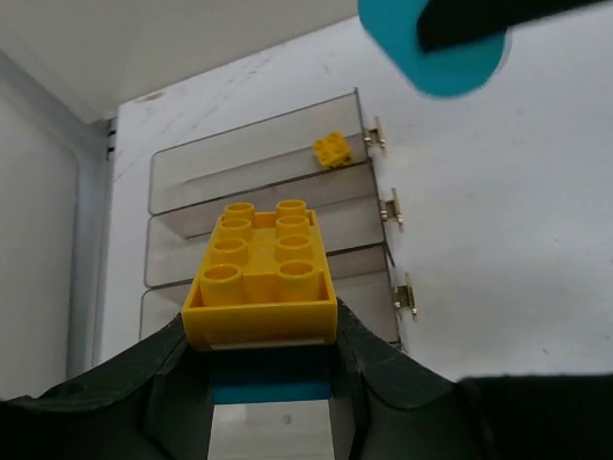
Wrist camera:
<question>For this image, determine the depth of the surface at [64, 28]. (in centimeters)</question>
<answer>Around 52.4 centimeters.</answer>
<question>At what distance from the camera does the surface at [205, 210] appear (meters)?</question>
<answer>Around 0.479 meters.</answer>
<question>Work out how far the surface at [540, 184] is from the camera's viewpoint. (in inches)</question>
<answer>Around 16.0 inches.</answer>
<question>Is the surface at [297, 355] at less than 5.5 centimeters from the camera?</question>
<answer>No.</answer>
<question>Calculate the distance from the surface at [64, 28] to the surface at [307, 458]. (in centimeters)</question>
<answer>Around 53.3 centimeters.</answer>
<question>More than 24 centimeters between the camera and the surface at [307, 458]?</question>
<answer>Yes.</answer>
